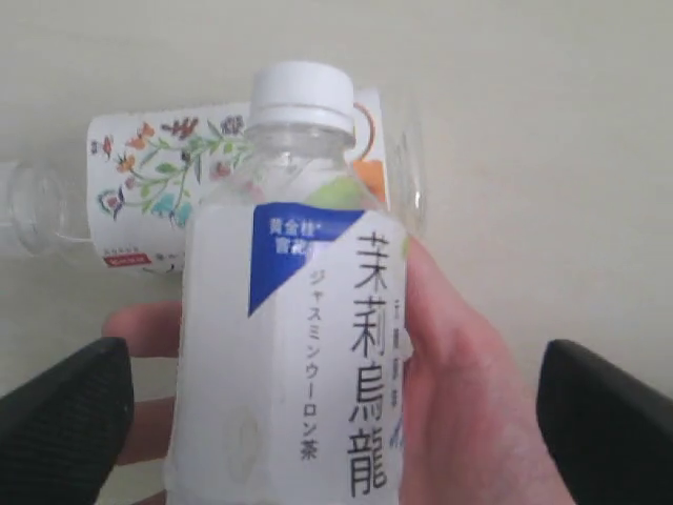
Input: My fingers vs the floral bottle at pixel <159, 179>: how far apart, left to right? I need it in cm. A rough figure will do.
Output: Maybe 7 centimetres left.
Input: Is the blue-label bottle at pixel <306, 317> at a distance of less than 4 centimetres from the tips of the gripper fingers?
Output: yes
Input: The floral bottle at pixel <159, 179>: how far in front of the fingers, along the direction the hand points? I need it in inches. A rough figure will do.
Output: Roughly 4 inches.
